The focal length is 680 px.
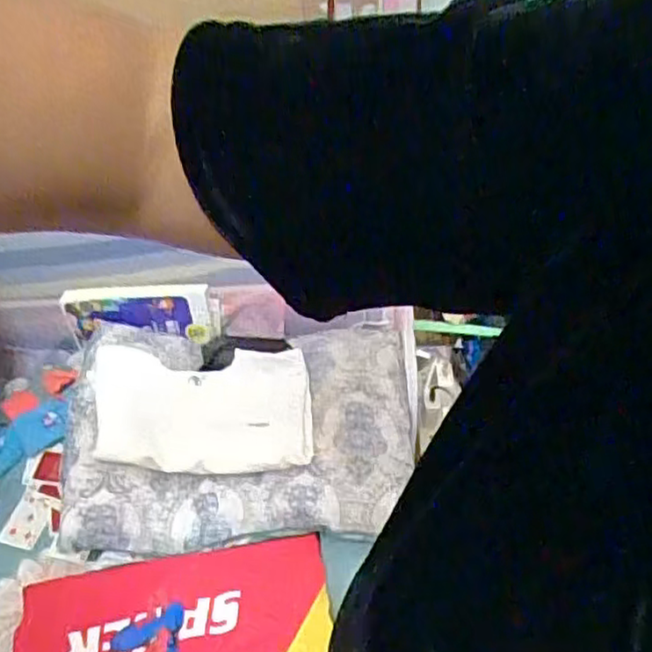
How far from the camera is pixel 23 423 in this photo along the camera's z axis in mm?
1033

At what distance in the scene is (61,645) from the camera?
0.78 metres

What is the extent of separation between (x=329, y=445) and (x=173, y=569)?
0.833 feet

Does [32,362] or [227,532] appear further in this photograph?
[32,362]

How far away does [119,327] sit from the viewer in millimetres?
1074

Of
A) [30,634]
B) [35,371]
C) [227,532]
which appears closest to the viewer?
[30,634]

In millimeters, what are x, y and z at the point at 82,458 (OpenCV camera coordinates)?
(-323, 175, 897)

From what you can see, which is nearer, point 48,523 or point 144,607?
point 144,607

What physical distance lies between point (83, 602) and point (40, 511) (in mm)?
227

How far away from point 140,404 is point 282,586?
31.6 cm

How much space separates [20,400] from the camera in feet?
3.44

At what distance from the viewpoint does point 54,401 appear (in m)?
1.07

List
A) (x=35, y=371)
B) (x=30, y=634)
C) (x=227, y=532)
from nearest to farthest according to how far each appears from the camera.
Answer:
(x=30, y=634), (x=227, y=532), (x=35, y=371)

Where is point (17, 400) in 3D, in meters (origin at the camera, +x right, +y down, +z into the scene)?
(-0.477, 0.115, 1.047)

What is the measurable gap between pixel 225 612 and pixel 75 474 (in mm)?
276

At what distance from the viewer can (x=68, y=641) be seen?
2.554ft

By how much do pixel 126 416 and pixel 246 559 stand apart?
0.25m

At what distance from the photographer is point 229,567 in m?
0.84

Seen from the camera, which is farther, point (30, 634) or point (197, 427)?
point (197, 427)

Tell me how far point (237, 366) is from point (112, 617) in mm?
363

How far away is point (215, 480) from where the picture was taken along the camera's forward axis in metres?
0.92

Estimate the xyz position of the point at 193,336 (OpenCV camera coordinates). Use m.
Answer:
(-0.212, 0.016, 1.089)
